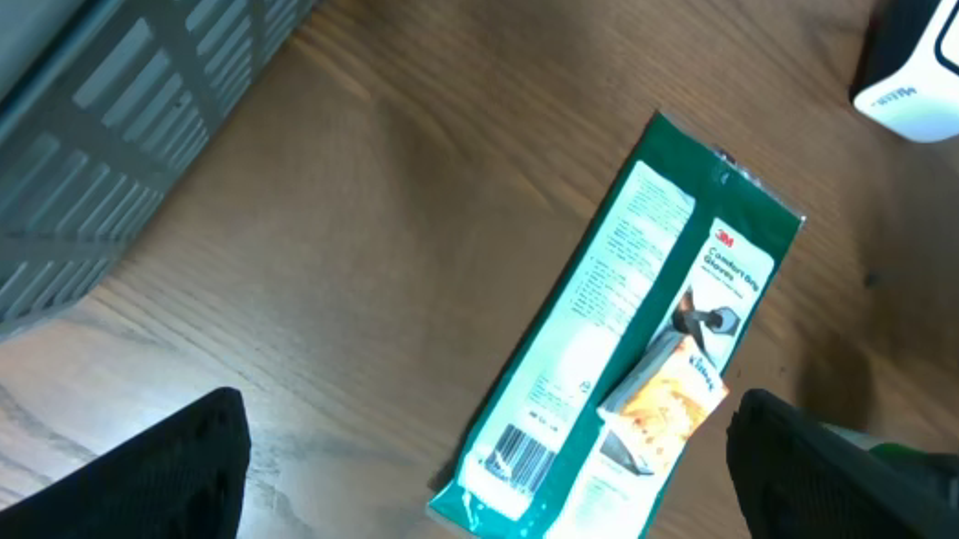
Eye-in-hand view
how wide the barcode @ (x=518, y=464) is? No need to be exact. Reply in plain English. 36 millimetres, roughly.
